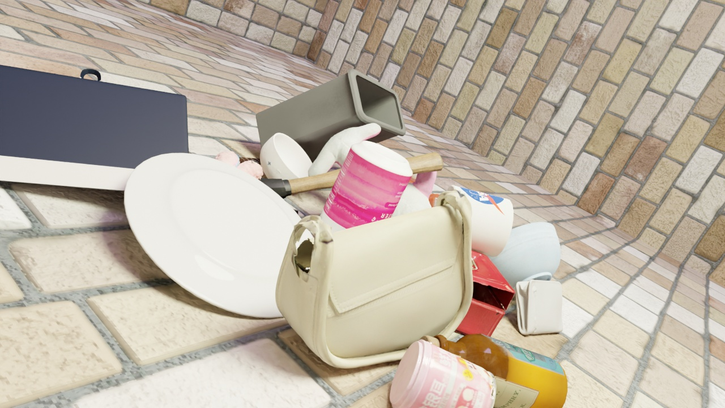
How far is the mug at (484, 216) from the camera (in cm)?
80.6
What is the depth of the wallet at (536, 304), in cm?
80.3
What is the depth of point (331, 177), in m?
0.769
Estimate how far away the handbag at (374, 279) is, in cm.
53.5
